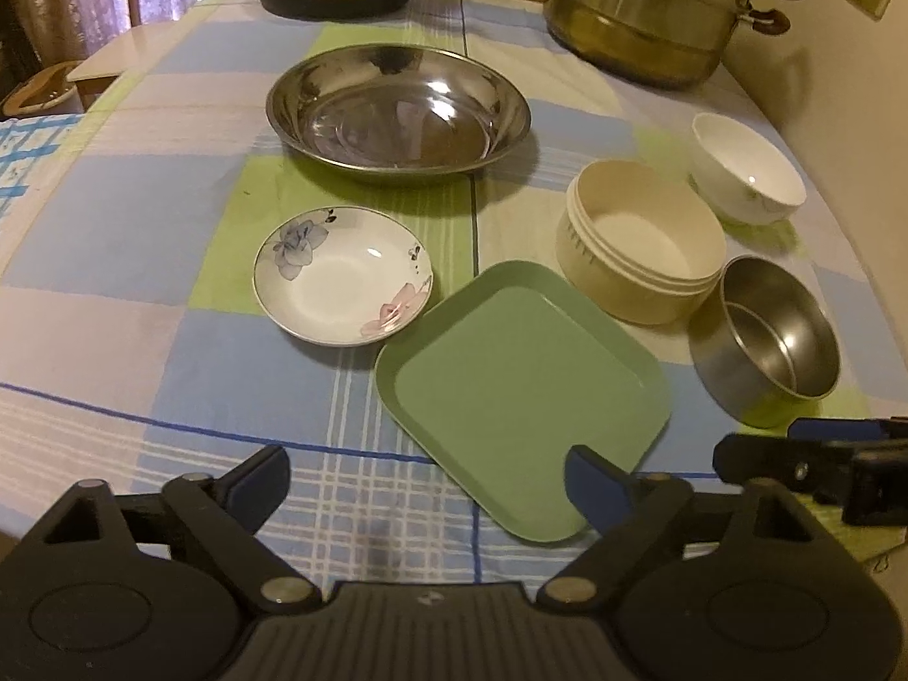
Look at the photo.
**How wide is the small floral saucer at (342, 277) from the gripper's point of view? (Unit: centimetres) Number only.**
10.2

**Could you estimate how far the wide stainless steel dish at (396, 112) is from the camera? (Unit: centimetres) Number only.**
38.6

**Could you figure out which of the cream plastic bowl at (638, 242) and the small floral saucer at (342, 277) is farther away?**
cream plastic bowl

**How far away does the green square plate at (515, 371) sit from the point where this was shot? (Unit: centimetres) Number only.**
26.6

